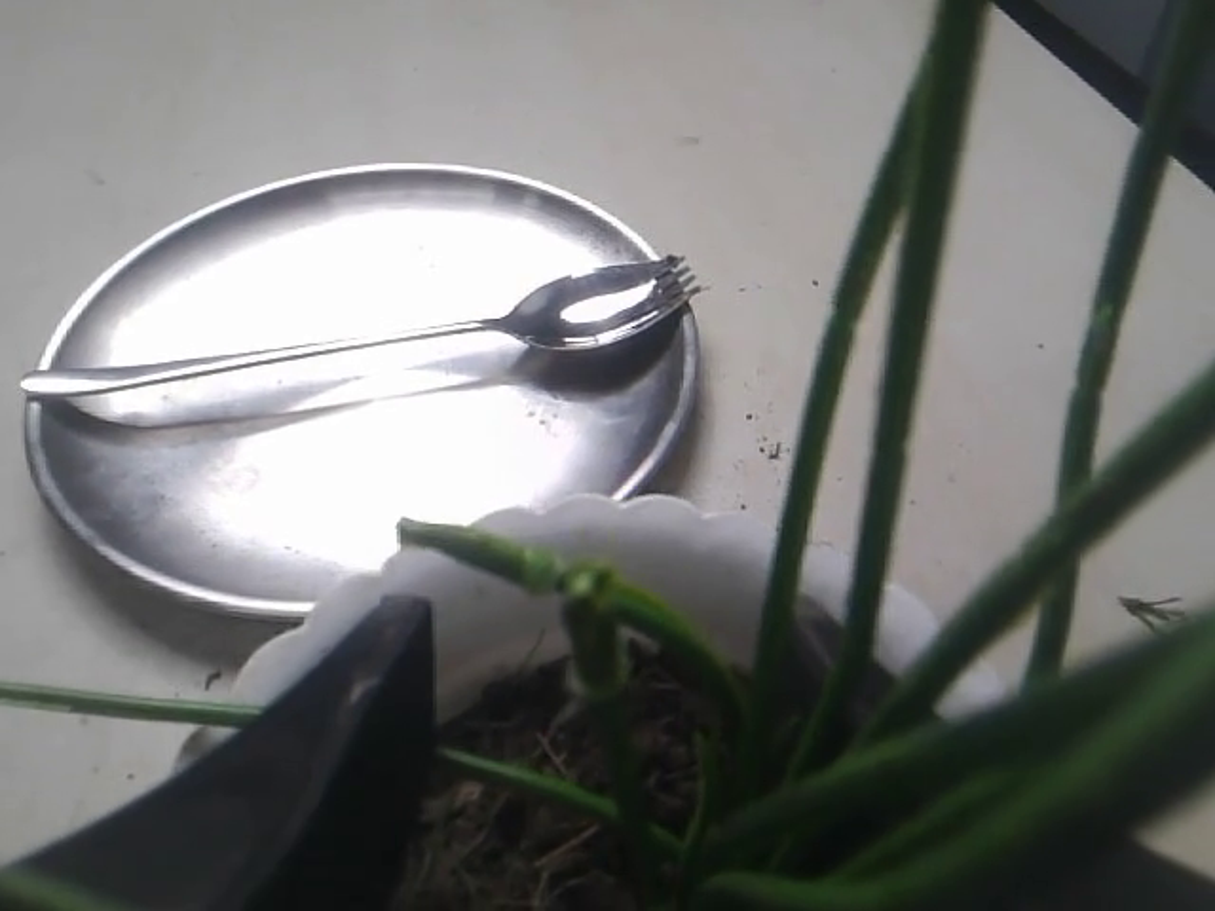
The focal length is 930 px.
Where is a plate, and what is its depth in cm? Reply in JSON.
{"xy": [169, 513], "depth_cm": 27.3}
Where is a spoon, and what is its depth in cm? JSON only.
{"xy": [382, 342], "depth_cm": 32.7}
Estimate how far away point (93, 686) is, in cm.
22.8
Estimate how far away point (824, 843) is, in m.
0.094
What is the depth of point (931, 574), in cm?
27.2
